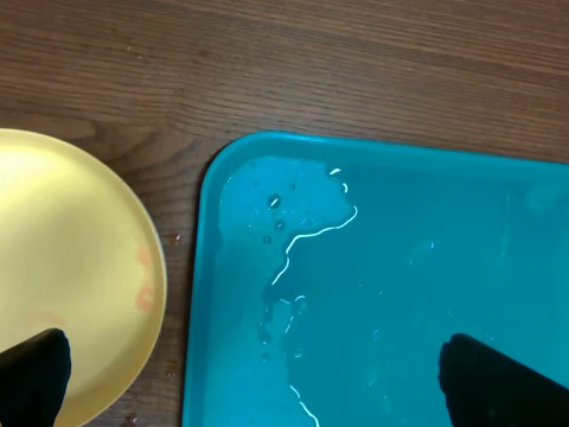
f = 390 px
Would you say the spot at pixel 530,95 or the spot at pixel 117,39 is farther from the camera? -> The spot at pixel 530,95.
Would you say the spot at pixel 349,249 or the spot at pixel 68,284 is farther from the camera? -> The spot at pixel 349,249.
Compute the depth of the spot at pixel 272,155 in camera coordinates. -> 27.1 centimeters.
